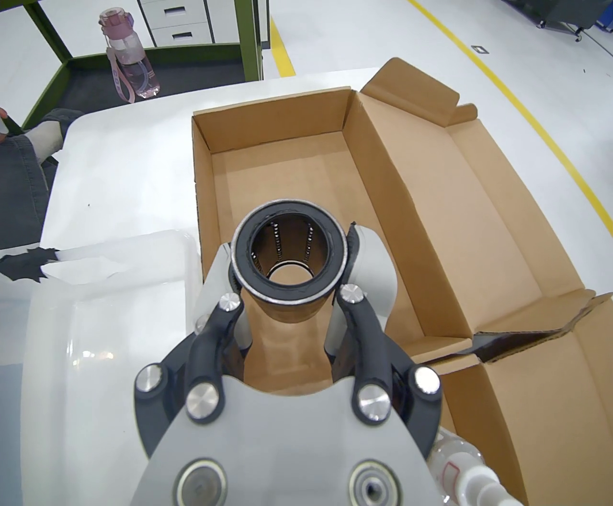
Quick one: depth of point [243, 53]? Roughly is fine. 44 cm
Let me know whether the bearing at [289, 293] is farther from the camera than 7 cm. yes
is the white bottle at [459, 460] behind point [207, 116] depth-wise no
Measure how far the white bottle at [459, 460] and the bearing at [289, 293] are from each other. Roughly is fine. 14 cm
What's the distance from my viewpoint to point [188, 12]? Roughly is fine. 123 cm
